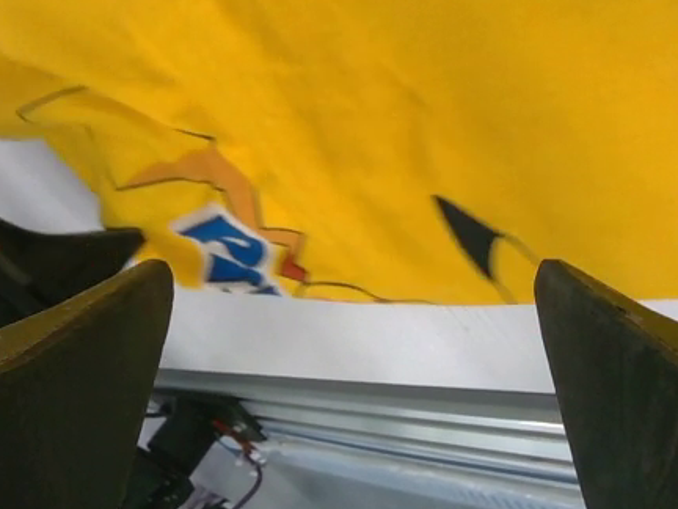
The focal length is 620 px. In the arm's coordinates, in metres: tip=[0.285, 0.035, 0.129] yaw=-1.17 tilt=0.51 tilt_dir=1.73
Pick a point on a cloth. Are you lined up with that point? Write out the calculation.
Cloth: pixel (493, 22)
Where the gripper would land: (506, 52)
Offset right in the image ≈ -0.006 m
Offset up in the image ≈ 0.010 m
Image right, in the arm's axes = (cos(yaw), sin(yaw)) = (cos(-1.17), sin(-1.17)) = (0.390, -0.921)
Image up, in the arm's axes = (-sin(yaw), cos(yaw)) = (0.921, 0.390)
Move = offset right · image right + offset up · image up = -0.006 · (0.390, -0.921) + 0.010 · (0.921, 0.390) = (0.007, 0.009) m
Goal = tip + move = (0.285, 0.035) + (0.007, 0.009) = (0.292, 0.044) m
Distance to move = √(0.007² + 0.009²) = 0.011 m
Lined up (within 0.02 m)? 0.011 < 0.02, so yes
